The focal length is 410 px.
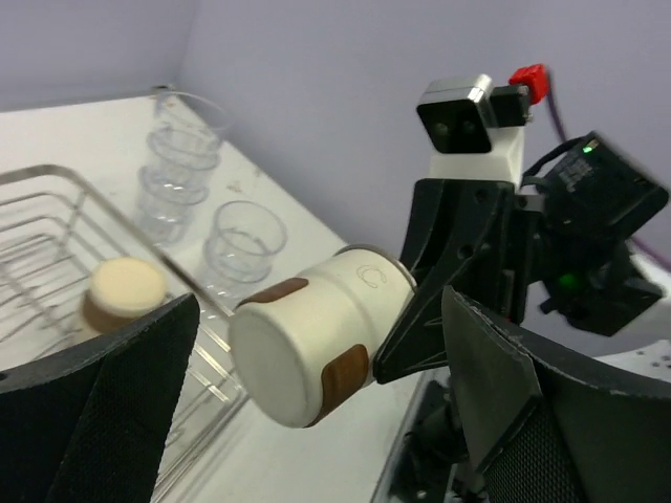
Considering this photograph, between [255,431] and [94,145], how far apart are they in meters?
0.482

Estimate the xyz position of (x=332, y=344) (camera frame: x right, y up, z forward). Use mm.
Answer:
(-4, -40, 185)

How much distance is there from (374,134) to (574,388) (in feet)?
2.309

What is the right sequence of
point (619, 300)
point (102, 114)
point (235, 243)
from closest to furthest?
point (619, 300), point (235, 243), point (102, 114)

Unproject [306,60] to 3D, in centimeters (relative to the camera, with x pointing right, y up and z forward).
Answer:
(-6.3, 34.9, 72.9)

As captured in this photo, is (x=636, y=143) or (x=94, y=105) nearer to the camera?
(x=636, y=143)

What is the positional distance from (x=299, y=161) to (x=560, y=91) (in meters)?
0.465

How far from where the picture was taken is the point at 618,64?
1.813 ft

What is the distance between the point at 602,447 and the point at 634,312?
0.304m

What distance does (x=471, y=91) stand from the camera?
22.4cm

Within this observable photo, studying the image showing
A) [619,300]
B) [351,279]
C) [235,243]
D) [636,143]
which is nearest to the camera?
[351,279]

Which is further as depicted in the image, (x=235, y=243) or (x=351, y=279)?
(x=235, y=243)

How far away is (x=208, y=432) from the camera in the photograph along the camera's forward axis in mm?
419

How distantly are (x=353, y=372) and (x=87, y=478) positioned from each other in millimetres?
125

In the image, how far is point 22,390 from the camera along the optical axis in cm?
6.6

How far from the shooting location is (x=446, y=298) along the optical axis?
0.450ft

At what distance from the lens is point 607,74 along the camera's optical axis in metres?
0.562

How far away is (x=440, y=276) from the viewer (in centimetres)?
21.7

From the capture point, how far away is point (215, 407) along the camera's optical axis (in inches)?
17.36

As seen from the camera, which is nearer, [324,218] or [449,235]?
[449,235]

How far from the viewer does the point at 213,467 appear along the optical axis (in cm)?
40.1

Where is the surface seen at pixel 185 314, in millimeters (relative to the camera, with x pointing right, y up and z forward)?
(-51, -20, 133)

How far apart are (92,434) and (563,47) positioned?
0.692 m
